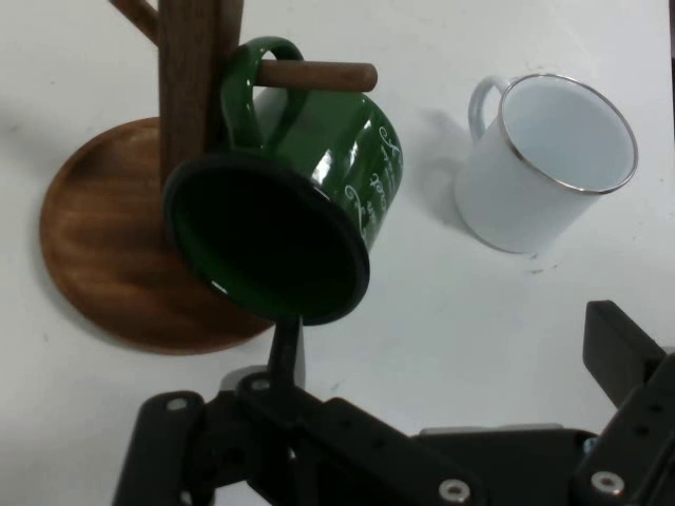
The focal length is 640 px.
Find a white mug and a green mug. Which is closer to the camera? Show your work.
White mug: at (559, 148), depth ≈ 40.1 cm
Green mug: at (275, 216), depth ≈ 29.2 cm
Compare the depths: 29.2 < 40.1
Closer: green mug
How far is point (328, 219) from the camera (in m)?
0.222
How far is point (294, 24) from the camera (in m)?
0.458
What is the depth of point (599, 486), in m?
0.092
